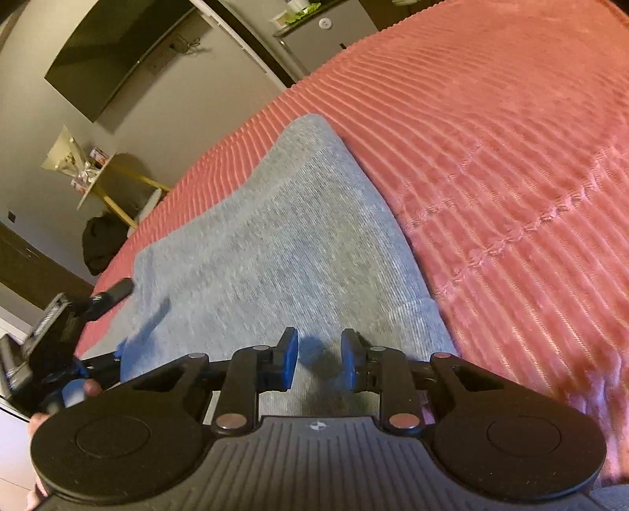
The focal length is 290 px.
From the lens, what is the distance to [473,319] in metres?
0.132

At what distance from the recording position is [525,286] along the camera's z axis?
123 millimetres

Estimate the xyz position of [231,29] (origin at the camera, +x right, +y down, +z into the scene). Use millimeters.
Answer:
(-435, -1167, 1034)

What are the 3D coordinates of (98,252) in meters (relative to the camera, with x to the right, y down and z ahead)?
(-1.525, -0.110, 1.602)

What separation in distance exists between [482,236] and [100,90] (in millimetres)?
2028

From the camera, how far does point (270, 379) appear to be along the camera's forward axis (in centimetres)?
9.1

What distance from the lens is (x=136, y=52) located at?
42.37 inches

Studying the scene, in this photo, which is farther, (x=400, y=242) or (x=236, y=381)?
(x=400, y=242)

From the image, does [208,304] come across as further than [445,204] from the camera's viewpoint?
Yes

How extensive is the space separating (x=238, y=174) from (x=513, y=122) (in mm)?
334

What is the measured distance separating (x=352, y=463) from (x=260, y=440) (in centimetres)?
2.0

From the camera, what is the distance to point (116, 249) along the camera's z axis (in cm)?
166.1

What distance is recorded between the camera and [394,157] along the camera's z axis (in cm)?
21.9

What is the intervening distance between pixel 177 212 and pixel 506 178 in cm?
48.5

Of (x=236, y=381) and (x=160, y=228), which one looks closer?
(x=236, y=381)

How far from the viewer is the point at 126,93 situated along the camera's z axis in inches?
51.37

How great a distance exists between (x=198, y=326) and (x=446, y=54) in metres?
0.390

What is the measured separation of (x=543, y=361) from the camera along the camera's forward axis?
10.0 centimetres

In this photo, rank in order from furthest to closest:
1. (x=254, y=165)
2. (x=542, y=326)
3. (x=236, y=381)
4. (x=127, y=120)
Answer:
(x=127, y=120) > (x=254, y=165) > (x=542, y=326) > (x=236, y=381)

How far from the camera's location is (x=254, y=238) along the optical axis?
0.220 meters

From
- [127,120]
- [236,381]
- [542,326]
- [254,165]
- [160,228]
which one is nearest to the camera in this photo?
[236,381]

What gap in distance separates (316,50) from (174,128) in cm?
108.0

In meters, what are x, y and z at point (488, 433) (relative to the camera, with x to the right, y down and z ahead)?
(0.036, 0.036, 0.048)
